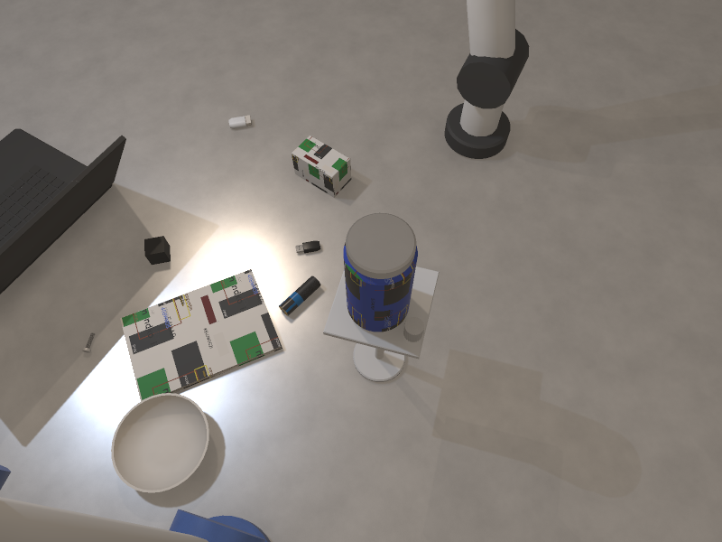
the plug seen at [308, 247] camera depth ... 86.0 centimeters.
Euclidean the box seen at [321, 165]–the plug seen at [308, 247] ... 13.8 centimeters.
distance from camera to the box seen at [321, 165] ... 88.1 centimeters.
sensor-to-bowl seen at [160, 443] distance ... 72.1 centimeters.
which farther the cap seen at [413, 329] vs the spot at pixel [457, 110] ... The spot at pixel [457, 110].
